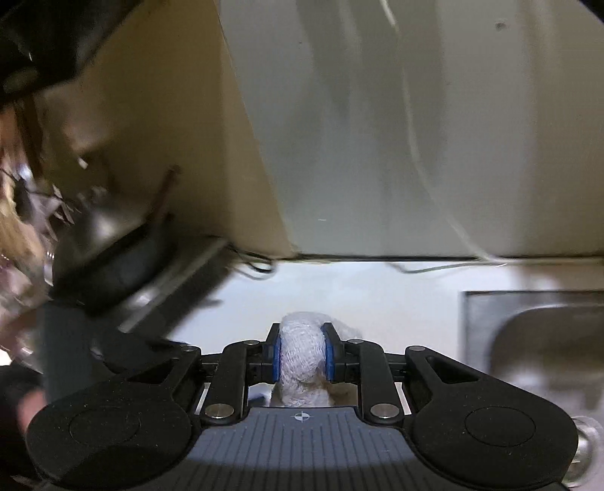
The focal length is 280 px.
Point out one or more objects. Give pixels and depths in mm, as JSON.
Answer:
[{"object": "white cloth", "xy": [302, 359], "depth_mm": 109}, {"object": "black pan", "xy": [113, 257], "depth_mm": 351}]

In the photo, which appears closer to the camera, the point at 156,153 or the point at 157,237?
the point at 157,237

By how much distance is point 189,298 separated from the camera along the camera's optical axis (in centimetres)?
50.3

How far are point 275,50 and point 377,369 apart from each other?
44.7 centimetres

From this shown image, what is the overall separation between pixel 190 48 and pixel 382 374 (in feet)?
1.888

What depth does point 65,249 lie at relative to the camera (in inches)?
12.50

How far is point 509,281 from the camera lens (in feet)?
1.080

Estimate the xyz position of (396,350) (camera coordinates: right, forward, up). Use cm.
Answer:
(11.3, 30.4, -10.5)

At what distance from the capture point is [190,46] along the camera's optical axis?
0.384 m

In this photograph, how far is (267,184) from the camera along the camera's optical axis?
0.495 meters

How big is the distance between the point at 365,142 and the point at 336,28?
0.182 meters

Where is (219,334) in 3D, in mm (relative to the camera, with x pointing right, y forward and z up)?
(-124, 417, -115)

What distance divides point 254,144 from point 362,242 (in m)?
0.255

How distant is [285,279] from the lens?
51.0 centimetres

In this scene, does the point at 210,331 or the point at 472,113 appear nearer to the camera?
the point at 472,113

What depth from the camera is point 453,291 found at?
0.355 metres

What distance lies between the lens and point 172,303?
460 millimetres

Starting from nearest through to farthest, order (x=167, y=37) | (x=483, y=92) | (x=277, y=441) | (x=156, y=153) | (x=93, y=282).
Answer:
1. (x=277, y=441)
2. (x=483, y=92)
3. (x=93, y=282)
4. (x=167, y=37)
5. (x=156, y=153)
